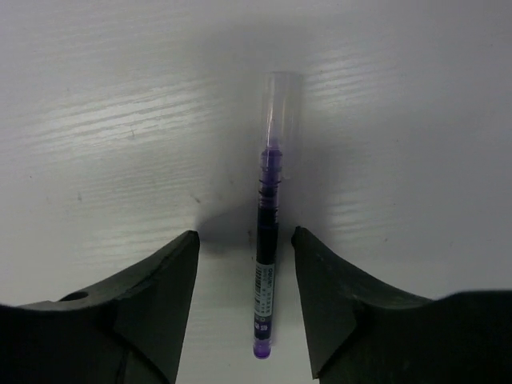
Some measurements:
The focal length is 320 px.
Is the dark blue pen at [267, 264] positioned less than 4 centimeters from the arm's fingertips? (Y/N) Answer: Y
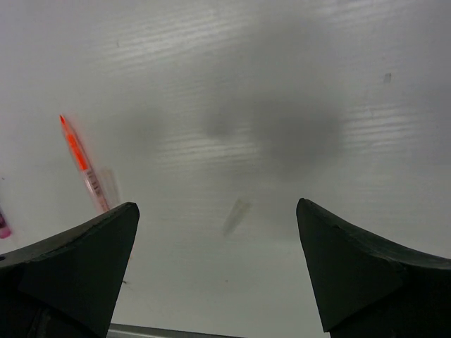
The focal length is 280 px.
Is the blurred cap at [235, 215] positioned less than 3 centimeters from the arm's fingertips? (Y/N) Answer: N
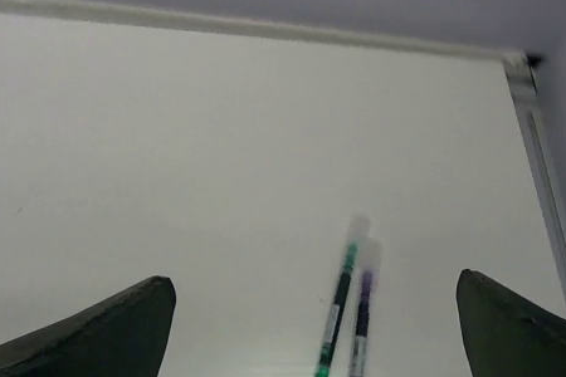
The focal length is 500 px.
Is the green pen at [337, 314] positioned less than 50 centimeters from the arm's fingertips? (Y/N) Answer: Y
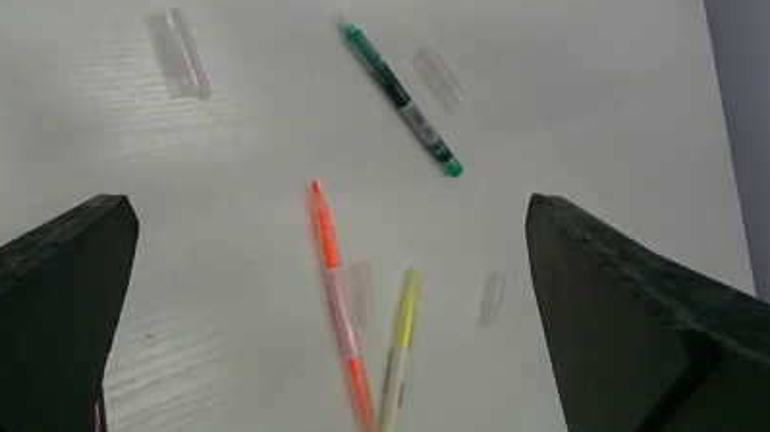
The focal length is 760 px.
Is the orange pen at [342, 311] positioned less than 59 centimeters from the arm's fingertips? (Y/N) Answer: Y
